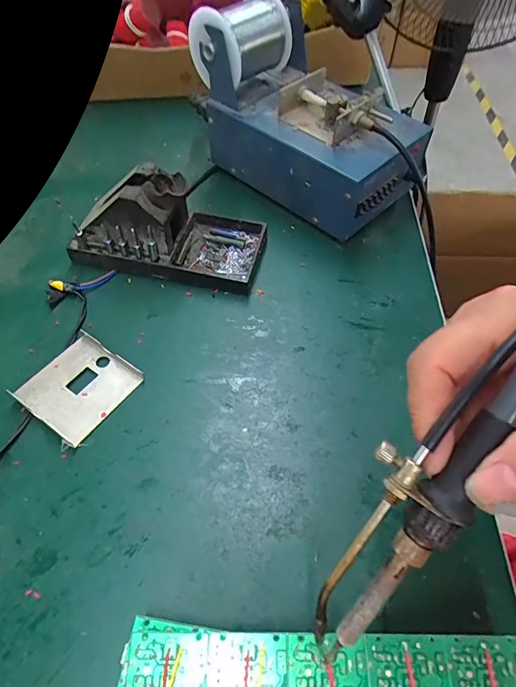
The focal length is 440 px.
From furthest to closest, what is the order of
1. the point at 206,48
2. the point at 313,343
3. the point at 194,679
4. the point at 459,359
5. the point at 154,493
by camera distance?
the point at 206,48
the point at 313,343
the point at 154,493
the point at 194,679
the point at 459,359

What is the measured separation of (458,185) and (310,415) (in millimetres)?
2442

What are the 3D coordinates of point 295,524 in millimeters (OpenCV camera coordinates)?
(23, 111, 269)

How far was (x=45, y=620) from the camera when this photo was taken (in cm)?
23.9

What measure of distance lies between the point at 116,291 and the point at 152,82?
0.433 m

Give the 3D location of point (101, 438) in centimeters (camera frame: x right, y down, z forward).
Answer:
(-10.7, 6.5, 29.9)

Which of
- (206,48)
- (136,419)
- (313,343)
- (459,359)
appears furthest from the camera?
(206,48)

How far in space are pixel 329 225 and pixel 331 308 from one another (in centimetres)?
9.0

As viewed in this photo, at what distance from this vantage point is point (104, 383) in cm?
32.3

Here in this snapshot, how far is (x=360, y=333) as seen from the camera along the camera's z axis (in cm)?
35.5

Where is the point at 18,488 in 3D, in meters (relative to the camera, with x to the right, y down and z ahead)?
(-0.153, 0.093, 0.280)

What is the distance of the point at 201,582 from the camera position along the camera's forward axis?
0.251 m

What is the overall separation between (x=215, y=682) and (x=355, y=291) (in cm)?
29.0

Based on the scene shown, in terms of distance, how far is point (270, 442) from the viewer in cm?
29.8

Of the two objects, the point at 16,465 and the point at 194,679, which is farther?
the point at 16,465

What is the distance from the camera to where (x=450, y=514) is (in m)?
0.156

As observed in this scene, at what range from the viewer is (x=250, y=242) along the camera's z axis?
40.2 cm

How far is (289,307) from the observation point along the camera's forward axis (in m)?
0.369

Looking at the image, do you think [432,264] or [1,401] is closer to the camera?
[1,401]

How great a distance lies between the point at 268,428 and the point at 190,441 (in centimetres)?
5.5

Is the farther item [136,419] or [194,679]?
[136,419]

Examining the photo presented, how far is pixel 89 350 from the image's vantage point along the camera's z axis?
0.336 meters

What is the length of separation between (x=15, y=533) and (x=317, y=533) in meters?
0.182
